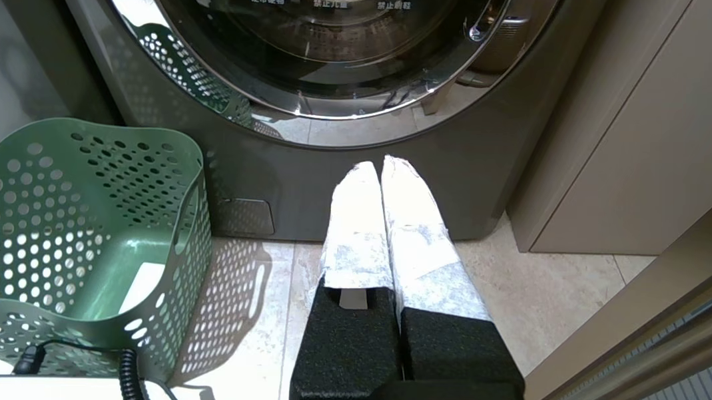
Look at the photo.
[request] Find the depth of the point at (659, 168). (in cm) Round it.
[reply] 69 cm
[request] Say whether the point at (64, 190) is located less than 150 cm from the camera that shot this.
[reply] Yes
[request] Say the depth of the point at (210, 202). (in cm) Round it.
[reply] 80 cm
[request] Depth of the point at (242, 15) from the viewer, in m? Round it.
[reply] 0.51 m
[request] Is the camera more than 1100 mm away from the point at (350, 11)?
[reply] No
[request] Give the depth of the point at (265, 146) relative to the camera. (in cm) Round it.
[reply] 68 cm
